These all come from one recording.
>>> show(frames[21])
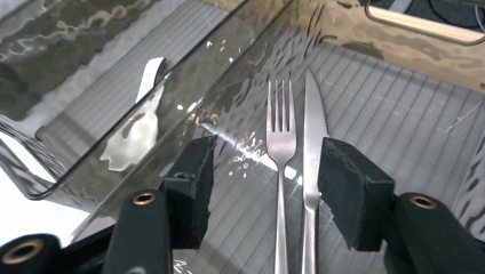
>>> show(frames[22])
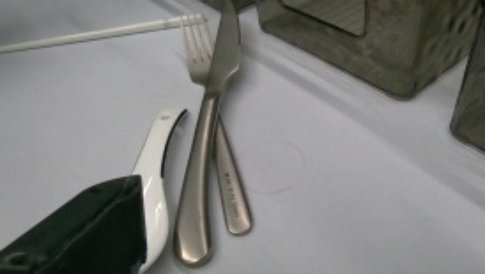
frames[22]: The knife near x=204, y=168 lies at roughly two hundred ten millimetres from the camera.
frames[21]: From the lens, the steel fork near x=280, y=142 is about one hundred ninety-seven millimetres away.
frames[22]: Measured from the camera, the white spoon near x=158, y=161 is two hundred thirteen millimetres away.
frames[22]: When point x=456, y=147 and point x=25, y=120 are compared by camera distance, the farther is point x=25, y=120.
